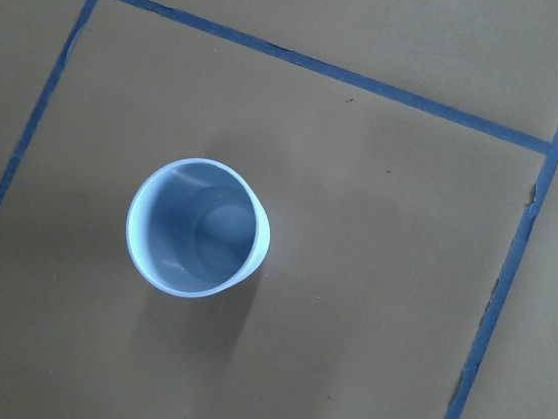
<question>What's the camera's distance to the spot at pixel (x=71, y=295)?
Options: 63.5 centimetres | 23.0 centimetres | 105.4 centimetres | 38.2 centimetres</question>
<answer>38.2 centimetres</answer>
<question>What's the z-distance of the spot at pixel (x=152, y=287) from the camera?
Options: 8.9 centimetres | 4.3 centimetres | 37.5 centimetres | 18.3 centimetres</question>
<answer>37.5 centimetres</answer>
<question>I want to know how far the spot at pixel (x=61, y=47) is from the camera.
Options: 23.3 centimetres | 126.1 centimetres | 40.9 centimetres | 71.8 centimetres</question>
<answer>40.9 centimetres</answer>
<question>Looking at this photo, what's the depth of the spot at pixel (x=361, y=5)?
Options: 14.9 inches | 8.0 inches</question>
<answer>14.9 inches</answer>
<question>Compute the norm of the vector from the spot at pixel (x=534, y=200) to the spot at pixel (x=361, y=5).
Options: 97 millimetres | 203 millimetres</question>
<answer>203 millimetres</answer>
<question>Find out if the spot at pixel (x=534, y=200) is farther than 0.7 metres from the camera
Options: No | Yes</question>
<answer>No</answer>
